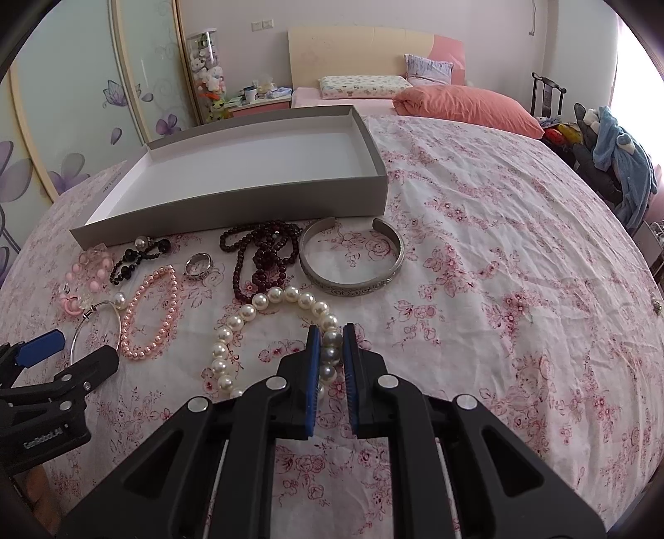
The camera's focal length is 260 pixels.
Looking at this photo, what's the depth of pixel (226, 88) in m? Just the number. 1.600
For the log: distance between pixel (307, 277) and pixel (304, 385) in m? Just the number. 0.085
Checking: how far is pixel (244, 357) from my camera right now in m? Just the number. 0.122
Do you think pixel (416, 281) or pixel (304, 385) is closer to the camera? pixel (304, 385)
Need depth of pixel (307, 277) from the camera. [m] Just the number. 0.154
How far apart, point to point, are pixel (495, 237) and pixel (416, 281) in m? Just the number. 0.085
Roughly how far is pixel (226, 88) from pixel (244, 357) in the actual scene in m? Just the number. 2.286
